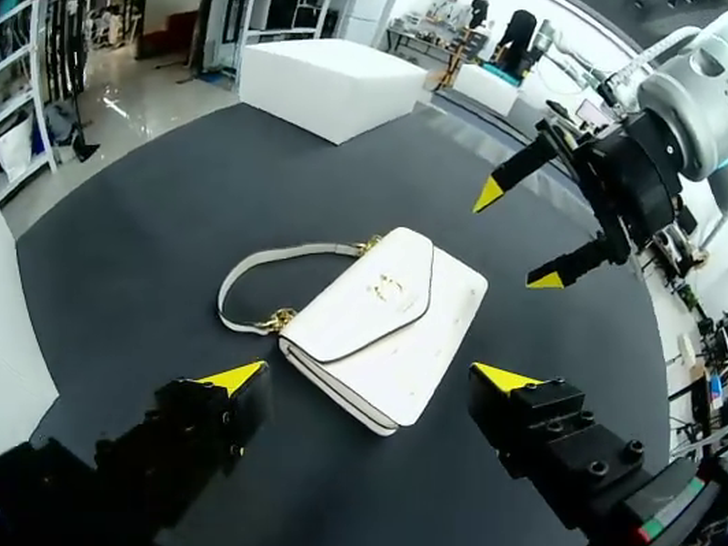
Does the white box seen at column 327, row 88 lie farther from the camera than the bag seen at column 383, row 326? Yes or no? yes
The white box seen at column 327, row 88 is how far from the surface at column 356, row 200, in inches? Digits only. 9.3
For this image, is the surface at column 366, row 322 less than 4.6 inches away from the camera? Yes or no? no
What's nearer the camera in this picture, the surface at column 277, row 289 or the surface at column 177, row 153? surface at column 277, row 289
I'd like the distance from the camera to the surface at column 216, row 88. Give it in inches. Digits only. 96.8
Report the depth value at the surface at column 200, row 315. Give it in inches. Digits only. 10.6
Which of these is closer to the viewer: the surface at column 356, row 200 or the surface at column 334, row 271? surface at column 334, row 271
